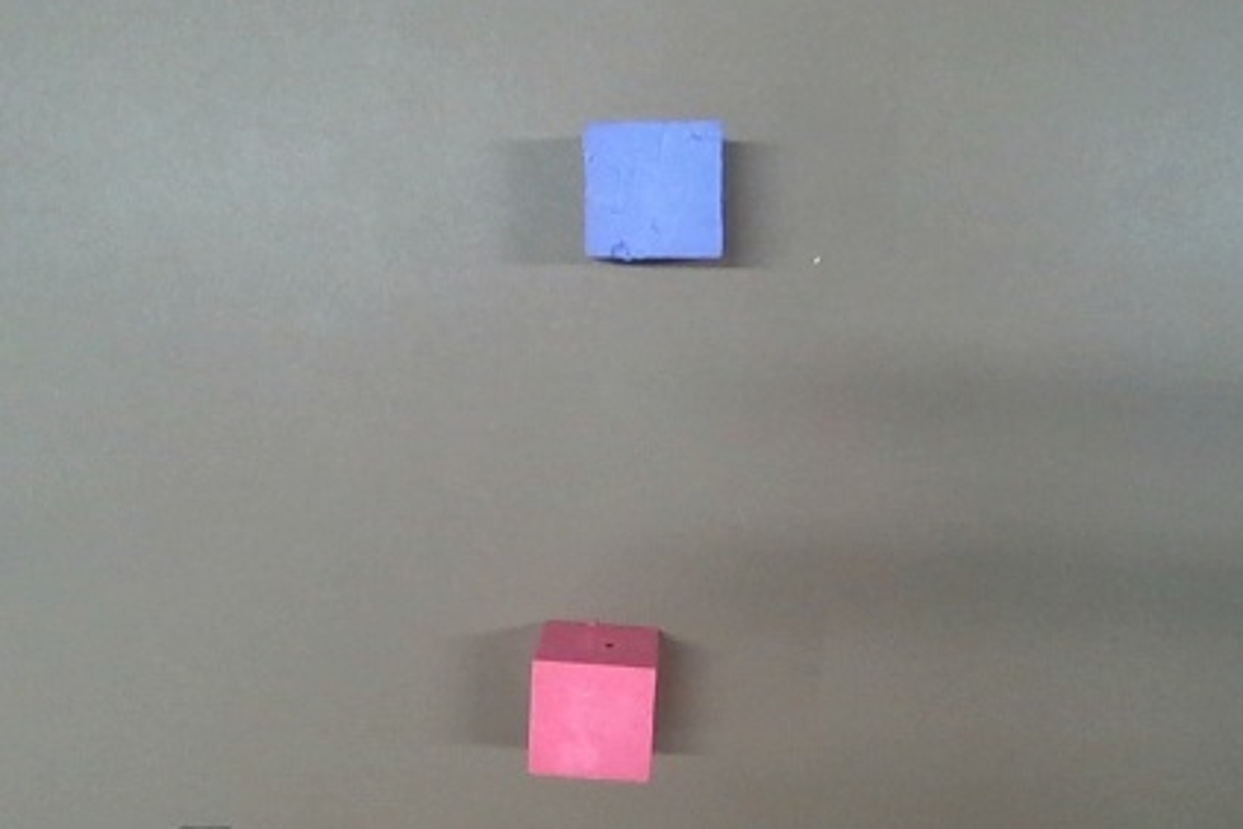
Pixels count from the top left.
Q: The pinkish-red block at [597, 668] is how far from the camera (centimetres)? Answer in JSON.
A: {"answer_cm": 54.7}
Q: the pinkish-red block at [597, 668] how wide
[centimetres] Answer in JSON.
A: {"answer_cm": 5.8}
